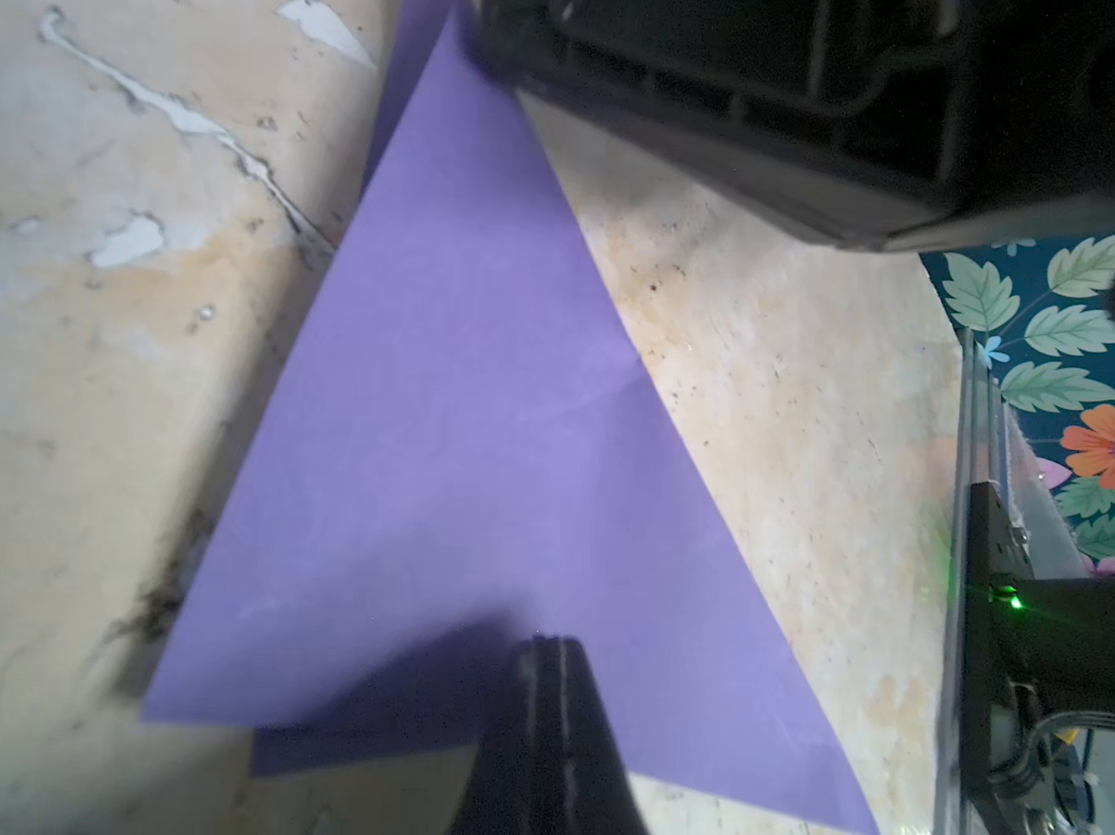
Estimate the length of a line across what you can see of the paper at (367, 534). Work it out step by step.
Physical span ~ 10.9 cm
Opposite edges: (173, 631), (656, 391)
Span in pixels = sqrt((656 - 173)**2 + (631 - 391)**2) = 539 px
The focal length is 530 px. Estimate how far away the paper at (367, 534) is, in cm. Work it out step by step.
Distance = focal length * physical span / span in pixels = 530 * 10.9 / 539 = 10.7 cm
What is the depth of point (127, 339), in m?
0.075
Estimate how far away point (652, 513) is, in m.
0.131
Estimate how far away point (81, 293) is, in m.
0.073
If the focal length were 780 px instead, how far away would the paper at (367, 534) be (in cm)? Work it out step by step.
Distance = focal length * physical span / span in pixels = 780 * 10.9 / 539 = 15.8 cm
